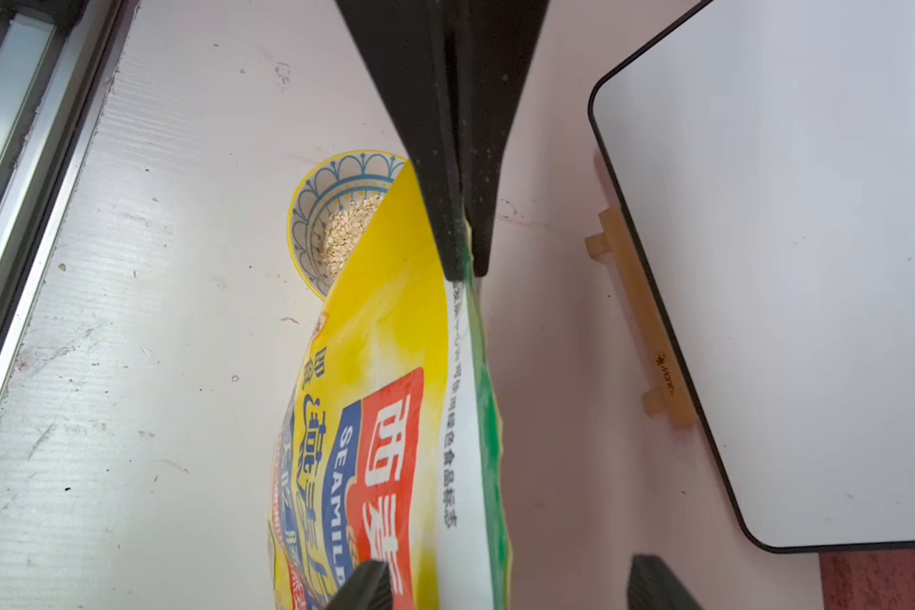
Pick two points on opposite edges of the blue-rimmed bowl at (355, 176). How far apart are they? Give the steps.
True size ≈ 9.6 cm
Edge pixels: (296, 267), (365, 151)
Size in pixels = √((365 - 296)² + (267 - 151)²) = 135 px
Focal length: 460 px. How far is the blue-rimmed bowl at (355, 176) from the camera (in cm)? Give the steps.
Depth = focal length · true size / size in pixels = 460 · 9.6 / 135 = 32.7 cm
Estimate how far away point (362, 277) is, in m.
0.20
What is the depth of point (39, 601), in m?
0.26
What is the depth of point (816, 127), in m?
0.34
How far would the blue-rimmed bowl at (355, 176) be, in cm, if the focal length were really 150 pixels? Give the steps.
Depth = focal length · true size / size in pixels = 150 · 9.6 / 135 = 10.7 cm
